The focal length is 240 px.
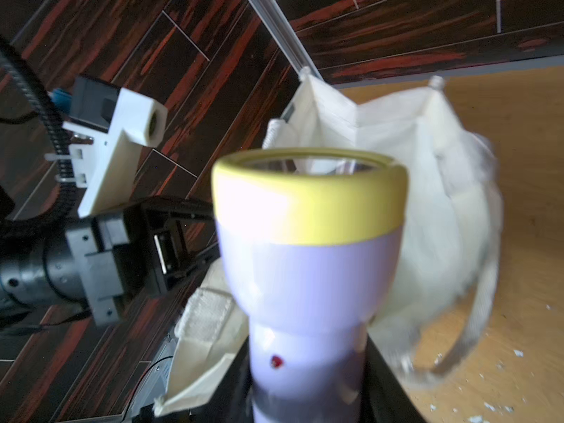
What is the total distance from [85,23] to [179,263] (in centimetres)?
47.6

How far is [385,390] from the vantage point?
65mm

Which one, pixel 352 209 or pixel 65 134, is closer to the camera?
pixel 352 209

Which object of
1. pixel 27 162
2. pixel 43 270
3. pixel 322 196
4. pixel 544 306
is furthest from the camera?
pixel 27 162

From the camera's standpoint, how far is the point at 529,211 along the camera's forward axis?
0.912ft

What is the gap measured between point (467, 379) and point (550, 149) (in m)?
0.296

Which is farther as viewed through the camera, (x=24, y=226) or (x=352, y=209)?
(x=24, y=226)

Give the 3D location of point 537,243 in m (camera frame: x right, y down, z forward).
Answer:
(0.306, 0.035, 0.262)

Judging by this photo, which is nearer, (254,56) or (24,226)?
(24,226)

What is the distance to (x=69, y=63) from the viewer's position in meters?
0.425

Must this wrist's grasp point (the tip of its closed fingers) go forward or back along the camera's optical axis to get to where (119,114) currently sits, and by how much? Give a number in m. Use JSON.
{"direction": "forward", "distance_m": 0.069}

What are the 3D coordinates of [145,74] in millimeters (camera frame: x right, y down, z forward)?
(-267, -251, 484)

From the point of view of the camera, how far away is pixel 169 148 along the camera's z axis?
0.550 metres

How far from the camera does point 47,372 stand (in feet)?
1.731

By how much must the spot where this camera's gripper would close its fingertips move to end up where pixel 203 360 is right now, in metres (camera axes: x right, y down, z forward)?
(-0.077, 0.065, 0.109)

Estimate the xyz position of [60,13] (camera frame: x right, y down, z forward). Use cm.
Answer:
(-35.0, -29.2, 40.0)

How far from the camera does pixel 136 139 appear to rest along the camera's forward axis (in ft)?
0.555

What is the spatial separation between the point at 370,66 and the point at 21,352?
3.016 ft

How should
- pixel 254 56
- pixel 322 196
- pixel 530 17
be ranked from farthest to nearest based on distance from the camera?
pixel 254 56
pixel 530 17
pixel 322 196

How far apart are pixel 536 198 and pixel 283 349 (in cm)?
39.2

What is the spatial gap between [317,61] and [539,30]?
440 mm

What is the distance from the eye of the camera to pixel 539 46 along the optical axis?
1.137ft

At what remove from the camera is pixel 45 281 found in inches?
6.81

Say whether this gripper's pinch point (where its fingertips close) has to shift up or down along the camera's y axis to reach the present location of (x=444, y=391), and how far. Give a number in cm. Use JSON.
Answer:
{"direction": "down", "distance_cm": 14.5}

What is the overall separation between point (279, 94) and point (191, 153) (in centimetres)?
28.6

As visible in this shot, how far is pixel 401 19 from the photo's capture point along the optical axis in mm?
433

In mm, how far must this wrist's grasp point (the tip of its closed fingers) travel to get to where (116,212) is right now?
139
